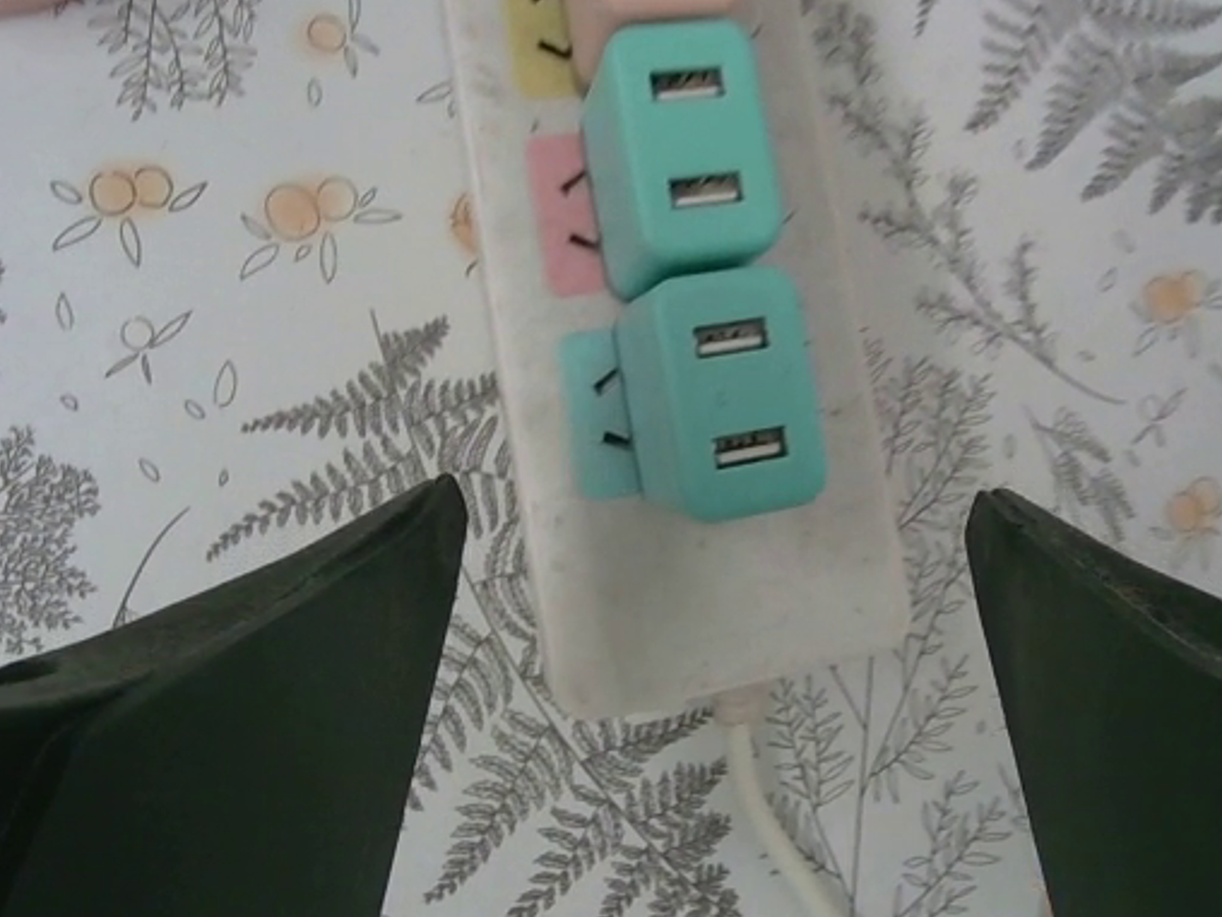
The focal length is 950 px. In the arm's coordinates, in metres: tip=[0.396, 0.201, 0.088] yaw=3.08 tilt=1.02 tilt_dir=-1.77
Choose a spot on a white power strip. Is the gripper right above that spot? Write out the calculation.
White power strip: pixel (667, 612)
Going straight down, the gripper lands at: (711, 507)
Error right in the image ≈ 0.001 m
Error up in the image ≈ -0.021 m
Image right, in the arm's axes = (cos(yaw), sin(yaw)) = (cos(3.08), sin(3.08)) = (-0.998, 0.062)
Image up, in the arm's axes = (-sin(yaw), cos(yaw)) = (-0.062, -0.998)
Move = error right * image right + error up * image up = 0.001 * (-0.998, 0.062) + (-0.021) * (-0.062, -0.998) = (0.000, 0.021) m
Goal = tip + move = (0.396, 0.201) + (0.000, 0.021) = (0.396, 0.222) m
Distance to move = sqrt(0.000^2 + 0.021^2) = 0.021 m
Lined up (within 0.02 m)? 0.021 >= 0.02, so no
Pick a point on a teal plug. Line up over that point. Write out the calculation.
Teal plug: pixel (674, 126)
Going straight down, the gripper lands at: (711, 507)
Error right in the image ≈ -0.007 m
Error up in the image ≈ 0.062 m
Image right, in the arm's axes = (cos(yaw), sin(yaw)) = (cos(3.08), sin(3.08)) = (-0.998, 0.062)
Image up, in the arm's axes = (-sin(yaw), cos(yaw)) = (-0.062, -0.998)
Move = error right * image right + error up * image up = -0.007 * (-0.998, 0.062) + 0.062 * (-0.062, -0.998) = (0.003, -0.062) m
Goal = tip + move = (0.396, 0.201) + (0.003, -0.062) = (0.399, 0.139) m
Distance to move = sqrt(0.003^2 + (-0.062)^2) = 0.062 m
Lined up already (within 0.02 m)? 0.062 >= 0.02, so no
